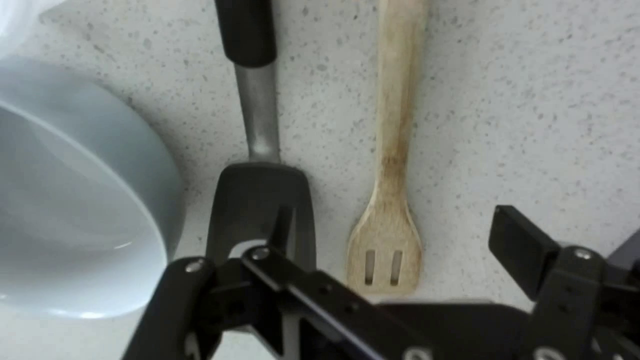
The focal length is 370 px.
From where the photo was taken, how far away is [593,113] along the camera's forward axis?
208 mm

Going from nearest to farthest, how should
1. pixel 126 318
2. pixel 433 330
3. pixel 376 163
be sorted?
pixel 433 330 < pixel 376 163 < pixel 126 318

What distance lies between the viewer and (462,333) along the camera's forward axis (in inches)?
3.38

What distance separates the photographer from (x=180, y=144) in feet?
0.792

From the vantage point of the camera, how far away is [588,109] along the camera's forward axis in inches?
8.13

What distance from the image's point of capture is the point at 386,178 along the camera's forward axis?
22.9 centimetres

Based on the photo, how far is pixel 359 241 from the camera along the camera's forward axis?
0.886 ft

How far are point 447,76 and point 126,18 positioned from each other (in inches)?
6.85

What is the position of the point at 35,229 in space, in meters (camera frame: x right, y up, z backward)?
(-0.215, -0.036, -0.274)

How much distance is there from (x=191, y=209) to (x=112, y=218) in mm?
58

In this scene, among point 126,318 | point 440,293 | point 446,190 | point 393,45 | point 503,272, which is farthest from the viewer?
point 126,318

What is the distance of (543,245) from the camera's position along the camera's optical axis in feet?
0.410

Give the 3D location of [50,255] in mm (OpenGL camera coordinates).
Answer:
(-203, -55, -274)

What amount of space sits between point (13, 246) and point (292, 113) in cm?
22.7

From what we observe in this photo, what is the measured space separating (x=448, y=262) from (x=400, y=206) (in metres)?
0.088

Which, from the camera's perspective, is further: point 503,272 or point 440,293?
point 440,293

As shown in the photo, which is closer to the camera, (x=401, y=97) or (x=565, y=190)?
(x=401, y=97)

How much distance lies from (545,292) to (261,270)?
7.5cm

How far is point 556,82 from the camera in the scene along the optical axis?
0.651 feet

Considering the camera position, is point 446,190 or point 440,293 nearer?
point 446,190

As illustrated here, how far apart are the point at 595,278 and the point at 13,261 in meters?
0.337

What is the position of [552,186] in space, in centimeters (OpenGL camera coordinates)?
(15.1, -0.3, -24.2)

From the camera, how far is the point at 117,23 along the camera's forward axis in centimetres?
19.5
